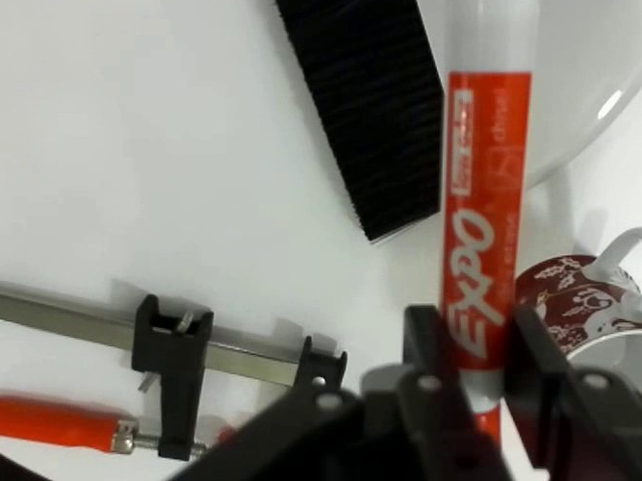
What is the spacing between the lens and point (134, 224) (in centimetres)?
39.8

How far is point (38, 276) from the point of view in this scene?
0.410m

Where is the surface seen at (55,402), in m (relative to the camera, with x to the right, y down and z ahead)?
(-0.166, 0.102, 0.442)

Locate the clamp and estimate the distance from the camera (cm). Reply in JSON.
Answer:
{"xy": [172, 360], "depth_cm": 40.6}

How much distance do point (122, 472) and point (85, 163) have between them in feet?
0.689

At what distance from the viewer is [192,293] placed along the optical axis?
414 millimetres

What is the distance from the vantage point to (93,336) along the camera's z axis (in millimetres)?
411

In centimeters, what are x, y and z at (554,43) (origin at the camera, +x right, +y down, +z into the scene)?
(11.0, -9.2, 33.4)

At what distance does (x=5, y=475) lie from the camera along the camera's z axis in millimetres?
1340

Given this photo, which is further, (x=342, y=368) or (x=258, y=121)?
(x=342, y=368)

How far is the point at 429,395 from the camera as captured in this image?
12.2cm

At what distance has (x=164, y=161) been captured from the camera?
38.4 cm

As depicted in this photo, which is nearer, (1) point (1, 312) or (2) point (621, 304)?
(2) point (621, 304)

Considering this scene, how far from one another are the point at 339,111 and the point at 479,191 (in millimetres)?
218

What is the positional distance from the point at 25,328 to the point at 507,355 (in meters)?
0.343

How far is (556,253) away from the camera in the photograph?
0.404m

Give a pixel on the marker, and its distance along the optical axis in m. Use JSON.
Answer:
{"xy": [486, 177], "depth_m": 0.144}

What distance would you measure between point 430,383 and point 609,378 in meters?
0.033
